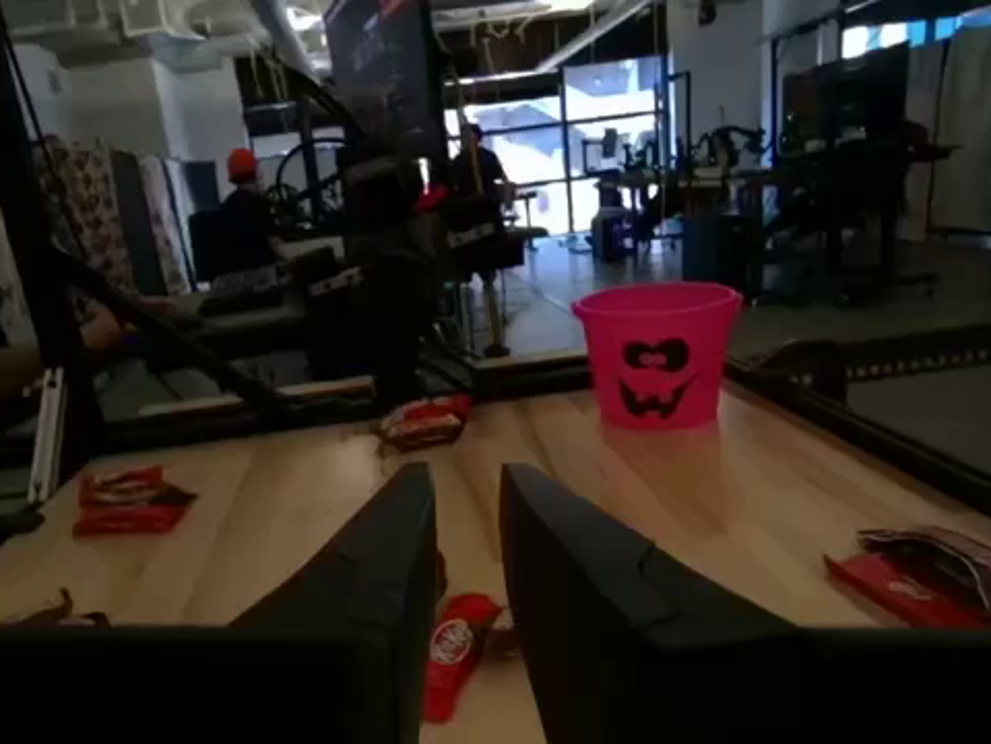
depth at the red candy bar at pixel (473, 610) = 39 centimetres.
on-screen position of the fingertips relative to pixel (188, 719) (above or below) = Above.
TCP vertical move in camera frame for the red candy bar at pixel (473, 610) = Down.
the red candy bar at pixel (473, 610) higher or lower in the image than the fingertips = Lower.
